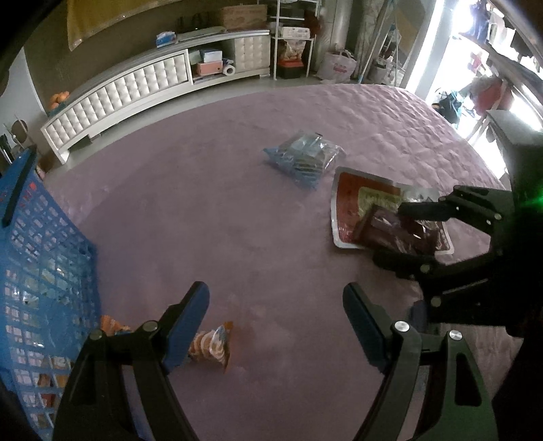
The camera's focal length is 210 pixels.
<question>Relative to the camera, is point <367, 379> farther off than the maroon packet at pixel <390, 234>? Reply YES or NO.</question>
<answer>NO</answer>
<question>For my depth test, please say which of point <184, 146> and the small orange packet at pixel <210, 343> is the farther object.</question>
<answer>point <184, 146></answer>
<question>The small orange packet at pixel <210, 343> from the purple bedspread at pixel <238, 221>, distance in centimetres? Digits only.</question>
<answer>10.0</answer>
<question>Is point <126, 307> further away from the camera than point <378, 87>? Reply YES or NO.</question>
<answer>NO</answer>
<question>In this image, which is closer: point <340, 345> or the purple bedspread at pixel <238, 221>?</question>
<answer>point <340, 345></answer>
